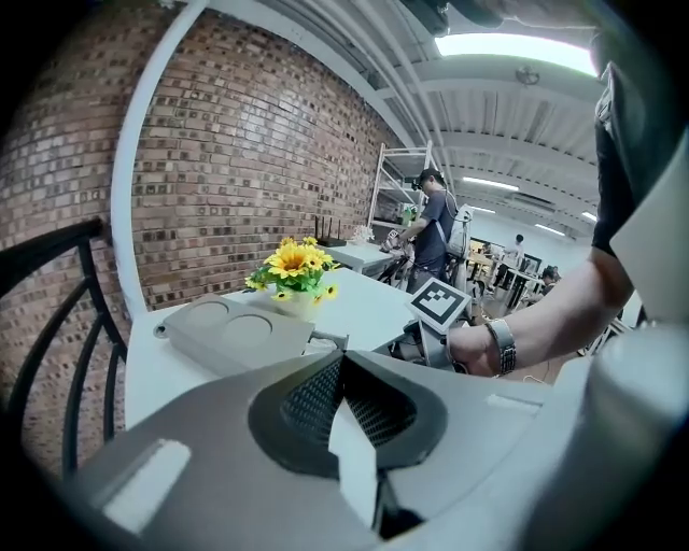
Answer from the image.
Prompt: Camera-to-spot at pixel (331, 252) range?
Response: approximately 1223 millimetres

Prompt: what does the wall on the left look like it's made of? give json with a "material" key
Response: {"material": "brick"}

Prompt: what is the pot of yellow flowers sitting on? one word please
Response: table

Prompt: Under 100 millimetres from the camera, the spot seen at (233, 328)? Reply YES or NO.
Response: NO

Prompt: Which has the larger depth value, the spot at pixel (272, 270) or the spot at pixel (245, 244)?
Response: the spot at pixel (245, 244)

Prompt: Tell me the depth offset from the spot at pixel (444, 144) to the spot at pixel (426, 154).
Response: approximately -828 millimetres

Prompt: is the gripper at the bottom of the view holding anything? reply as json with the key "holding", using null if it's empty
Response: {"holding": null}

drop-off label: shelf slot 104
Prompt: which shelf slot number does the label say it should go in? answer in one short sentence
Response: it should go in shelf slot 104.

